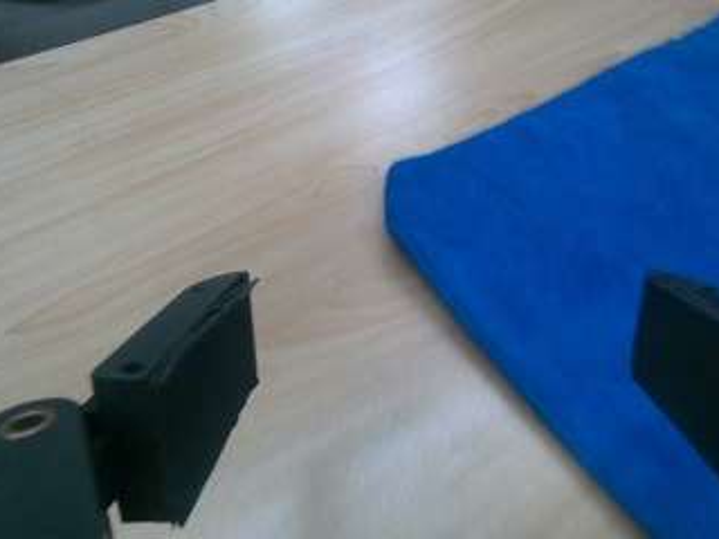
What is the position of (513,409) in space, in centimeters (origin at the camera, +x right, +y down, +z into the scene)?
(5.1, 4.6, 15.8)

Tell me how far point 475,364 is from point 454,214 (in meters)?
0.07

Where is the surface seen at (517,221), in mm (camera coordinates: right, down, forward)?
(67, -20, 201)

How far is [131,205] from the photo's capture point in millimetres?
218

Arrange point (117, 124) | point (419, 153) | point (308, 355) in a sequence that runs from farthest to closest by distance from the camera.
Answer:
point (117, 124)
point (419, 153)
point (308, 355)

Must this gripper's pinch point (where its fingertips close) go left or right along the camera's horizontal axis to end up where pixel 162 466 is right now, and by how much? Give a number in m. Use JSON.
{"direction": "left", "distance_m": 0.043}

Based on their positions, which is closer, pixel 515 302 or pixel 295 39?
pixel 515 302

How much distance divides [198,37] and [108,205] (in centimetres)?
13.5

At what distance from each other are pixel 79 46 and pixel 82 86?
0.04 metres

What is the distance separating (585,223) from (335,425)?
131 mm

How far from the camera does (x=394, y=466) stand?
0.15 meters

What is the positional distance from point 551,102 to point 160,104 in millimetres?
202

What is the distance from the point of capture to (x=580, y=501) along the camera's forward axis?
141mm

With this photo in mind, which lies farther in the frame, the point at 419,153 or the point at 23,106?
the point at 23,106

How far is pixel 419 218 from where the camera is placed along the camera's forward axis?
0.20 m

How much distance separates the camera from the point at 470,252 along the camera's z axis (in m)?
0.19

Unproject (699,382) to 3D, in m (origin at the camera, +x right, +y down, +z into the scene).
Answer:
(0.056, 0.019, 0.076)

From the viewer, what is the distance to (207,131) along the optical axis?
245 millimetres

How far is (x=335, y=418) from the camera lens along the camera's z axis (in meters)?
0.16

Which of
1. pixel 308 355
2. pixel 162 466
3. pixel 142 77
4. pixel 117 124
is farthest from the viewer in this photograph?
pixel 142 77

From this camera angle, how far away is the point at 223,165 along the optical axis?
0.755ft

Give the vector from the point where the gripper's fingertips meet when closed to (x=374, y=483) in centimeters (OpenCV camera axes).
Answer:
(-1.3, 5.8, 3.5)

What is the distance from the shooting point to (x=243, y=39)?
29.1cm

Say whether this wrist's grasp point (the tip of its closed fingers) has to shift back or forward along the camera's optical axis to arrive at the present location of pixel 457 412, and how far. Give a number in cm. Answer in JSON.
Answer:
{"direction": "forward", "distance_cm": 4.6}

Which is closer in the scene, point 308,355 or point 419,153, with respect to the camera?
point 308,355

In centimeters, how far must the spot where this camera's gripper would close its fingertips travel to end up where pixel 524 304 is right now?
7.9

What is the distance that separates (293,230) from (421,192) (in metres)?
0.06
